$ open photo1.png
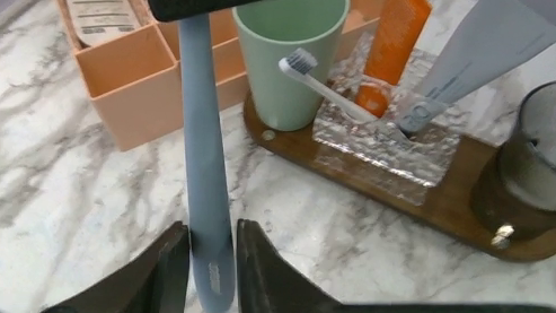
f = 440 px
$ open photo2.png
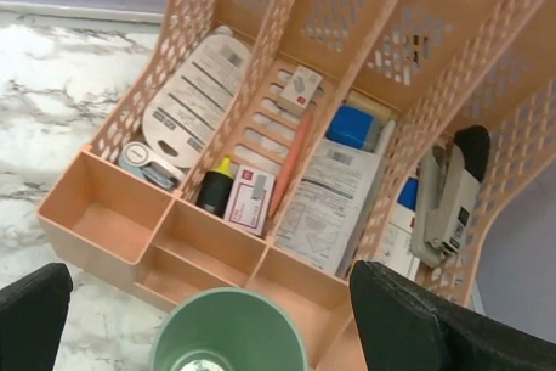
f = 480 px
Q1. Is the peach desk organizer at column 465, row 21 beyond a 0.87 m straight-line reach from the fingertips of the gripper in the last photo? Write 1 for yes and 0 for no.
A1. 0

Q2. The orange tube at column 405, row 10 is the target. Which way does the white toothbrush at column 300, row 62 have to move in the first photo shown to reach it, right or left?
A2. Right

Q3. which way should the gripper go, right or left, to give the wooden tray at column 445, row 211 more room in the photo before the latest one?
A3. Left

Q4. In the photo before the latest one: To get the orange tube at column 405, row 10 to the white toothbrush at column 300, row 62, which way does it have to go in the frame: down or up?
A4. Down

